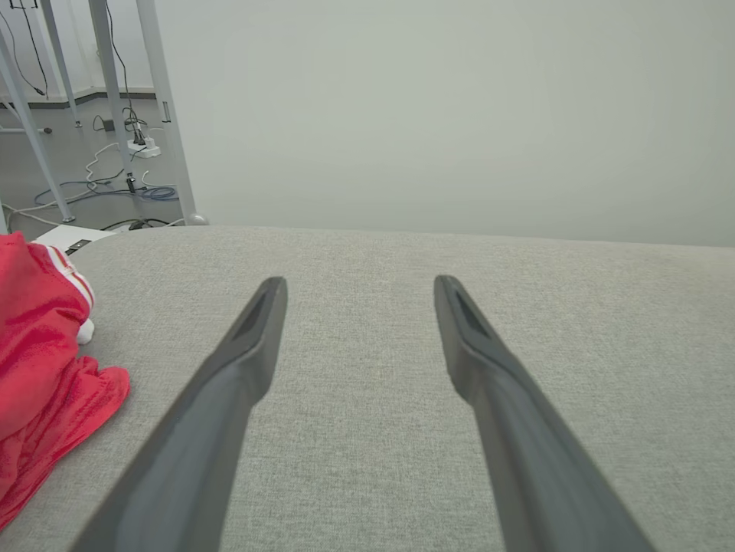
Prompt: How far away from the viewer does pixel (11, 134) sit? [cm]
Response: approximately 185.4 centimetres

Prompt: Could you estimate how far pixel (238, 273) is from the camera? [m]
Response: approximately 0.368 metres

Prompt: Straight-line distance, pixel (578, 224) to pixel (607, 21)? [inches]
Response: approximately 12.8 inches

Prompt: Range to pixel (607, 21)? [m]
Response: approximately 0.512 metres

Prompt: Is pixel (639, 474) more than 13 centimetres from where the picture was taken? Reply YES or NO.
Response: YES

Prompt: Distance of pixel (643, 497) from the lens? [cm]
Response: approximately 21.9 centimetres

